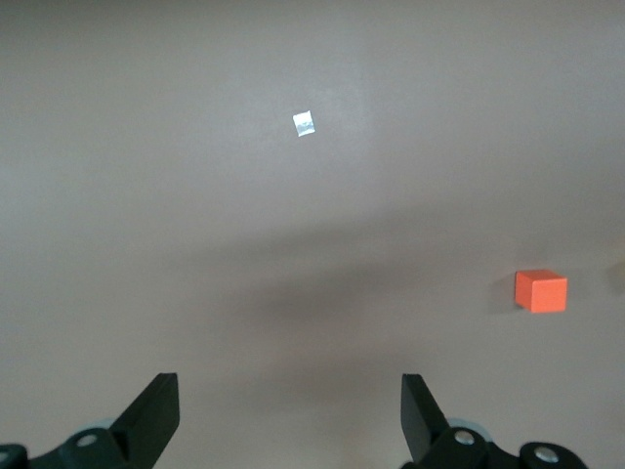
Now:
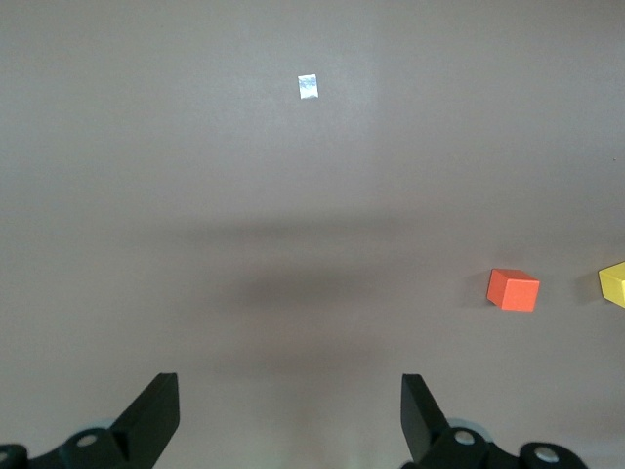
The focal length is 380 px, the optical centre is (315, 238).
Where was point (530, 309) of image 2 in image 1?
[562, 308]
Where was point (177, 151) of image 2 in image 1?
[189, 204]
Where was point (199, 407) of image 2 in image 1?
[244, 446]
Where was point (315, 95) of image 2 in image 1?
[312, 130]
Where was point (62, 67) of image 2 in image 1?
[77, 144]
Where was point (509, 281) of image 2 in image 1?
[535, 283]
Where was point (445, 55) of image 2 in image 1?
[433, 71]
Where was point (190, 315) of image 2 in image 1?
[223, 357]
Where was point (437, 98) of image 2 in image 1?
[431, 113]
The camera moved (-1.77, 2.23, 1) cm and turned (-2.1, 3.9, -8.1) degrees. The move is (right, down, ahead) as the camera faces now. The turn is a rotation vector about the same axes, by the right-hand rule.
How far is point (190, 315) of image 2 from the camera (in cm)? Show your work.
In image 1: (223, 357)
Lens distortion: small
With the camera's turn undone = (223, 357) rotated by (2.1, -3.9, 8.1) degrees = (181, 328)
Shift in y = 328 − 315 = 13 px
Pixels from centre = 328 − 238 = 90 px
Depth = (focal length × move down − pixels from centre × move ahead) ÷ shift = (380 × 2.23 − 90 × 1) ÷ 13 = (847.4 − 90) ÷ 13 = 757.4 ÷ 13 = 58.3 cm
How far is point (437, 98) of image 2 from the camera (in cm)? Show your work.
In image 1: (431, 113)
Lens distortion: small
With the camera's turn undone = (431, 113) rotated by (2.1, -3.9, 8.1) degrees = (422, 116)
Shift in y = 116 − 98 = 18 px
Pixels from centre = 116 − 238 = -122 px
Depth = (focal length × move down − pixels from centre × move ahead) ÷ shift = (380 × 2.23 − (-122) × 1) ÷ 18 = (847.4 − (-122)) ÷ 18 = 969.4 ÷ 18 = 53.9 cm
